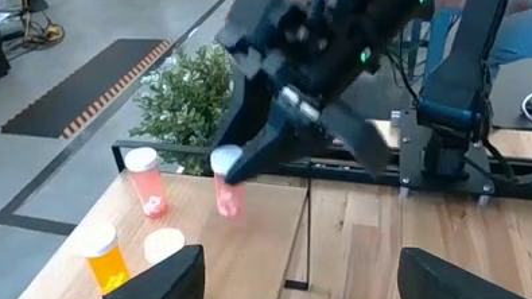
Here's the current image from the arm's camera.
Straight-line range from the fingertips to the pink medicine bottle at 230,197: 29.0 cm.
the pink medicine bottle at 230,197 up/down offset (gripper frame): 8.4 cm down.
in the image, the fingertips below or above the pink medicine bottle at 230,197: Below.
